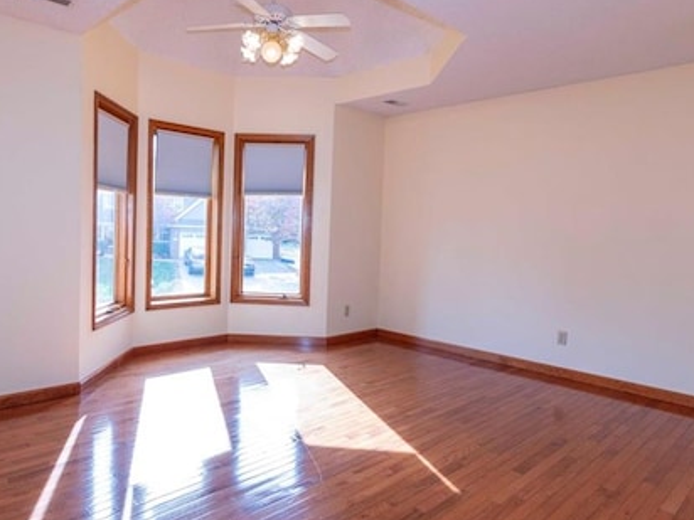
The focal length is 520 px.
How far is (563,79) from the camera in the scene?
15.6ft

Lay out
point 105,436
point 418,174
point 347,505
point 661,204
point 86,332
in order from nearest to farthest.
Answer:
point 347,505 < point 105,436 < point 86,332 < point 661,204 < point 418,174

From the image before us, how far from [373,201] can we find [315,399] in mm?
2846

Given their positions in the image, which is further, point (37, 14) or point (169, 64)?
point (169, 64)

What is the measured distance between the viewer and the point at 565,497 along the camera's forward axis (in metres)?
2.72

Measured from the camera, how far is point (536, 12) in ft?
11.0

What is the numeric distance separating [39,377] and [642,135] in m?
5.05

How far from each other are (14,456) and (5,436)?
1.03ft

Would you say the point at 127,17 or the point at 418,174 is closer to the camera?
the point at 127,17

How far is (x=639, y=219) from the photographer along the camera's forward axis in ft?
15.1

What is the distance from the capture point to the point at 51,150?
3.40 m

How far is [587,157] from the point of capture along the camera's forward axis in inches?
191

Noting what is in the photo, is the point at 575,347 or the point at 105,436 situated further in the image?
the point at 575,347

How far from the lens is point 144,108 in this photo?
4.61 metres

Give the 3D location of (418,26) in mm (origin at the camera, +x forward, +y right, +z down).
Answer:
(4152, 530, -1816)

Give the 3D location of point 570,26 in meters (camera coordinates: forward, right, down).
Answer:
(3.57, 1.41, -1.51)

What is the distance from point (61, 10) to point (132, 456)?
276cm

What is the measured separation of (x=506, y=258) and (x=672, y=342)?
1500 mm

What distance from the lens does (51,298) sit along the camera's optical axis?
11.4 ft

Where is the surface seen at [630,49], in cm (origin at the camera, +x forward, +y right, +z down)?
(402, 199, -150)

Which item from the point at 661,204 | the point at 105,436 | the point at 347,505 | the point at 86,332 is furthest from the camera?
the point at 661,204

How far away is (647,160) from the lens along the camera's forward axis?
4556 mm

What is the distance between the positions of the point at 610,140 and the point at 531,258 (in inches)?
47.2
